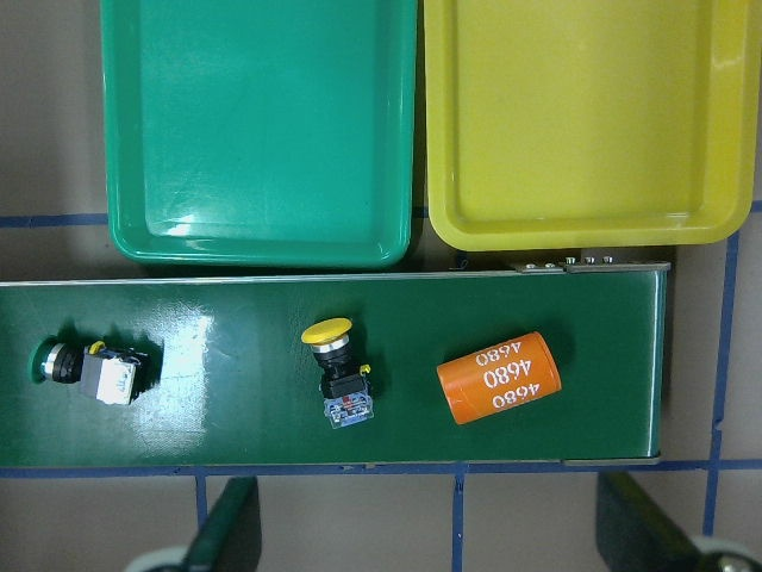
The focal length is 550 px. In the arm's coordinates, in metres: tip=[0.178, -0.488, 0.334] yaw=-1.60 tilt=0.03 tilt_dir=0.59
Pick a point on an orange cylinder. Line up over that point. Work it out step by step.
Orange cylinder: at (508, 374)
Spot straight below the gripper: (406, 330)
Offset right in the picture ≈ 0.074 m
Offset up in the picture ≈ -0.031 m
Picture right, in the arm's axes = (cos(yaw), sin(yaw)) = (cos(-1.60), sin(-1.60)) = (-0.029, -1.000)
Picture up, in the arm's axes = (-sin(yaw), cos(yaw)) = (1.000, -0.029)
Move = offset right · picture right + offset up · picture up = 0.074 · (-0.029, -1.000) + (-0.031) · (1.000, -0.029) = (-0.033, -0.073) m
Target = tip + move = (0.178, -0.488) + (-0.033, -0.073) = (0.145, -0.561) m
Length of the move = √((-0.033)² + (-0.073)²) = 0.080 m
Already lined up (within 0.02 m)? 0.080 ≥ 0.02, so no
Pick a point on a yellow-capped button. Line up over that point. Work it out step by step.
Yellow-capped button: at (326, 330)
Spot straight below the gripper: (406, 330)
Offset right in the picture ≈ -0.060 m
Offset up in the picture ≈ 0.003 m
Picture right, in the arm's axes = (cos(yaw), sin(yaw)) = (cos(-1.60), sin(-1.60)) = (-0.029, -1.000)
Picture up, in the arm's axes = (-sin(yaw), cos(yaw)) = (1.000, -0.029)
Move = offset right · picture right + offset up · picture up = -0.060 · (-0.029, -1.000) + 0.003 · (1.000, -0.029) = (0.005, 0.060) m
Target = tip + move = (0.178, -0.488) + (0.005, 0.060) = (0.183, -0.428) m
Length of the move = √(0.005² + 0.060²) = 0.060 m
Already lined up (within 0.02 m)? 0.060 ≥ 0.02, so no
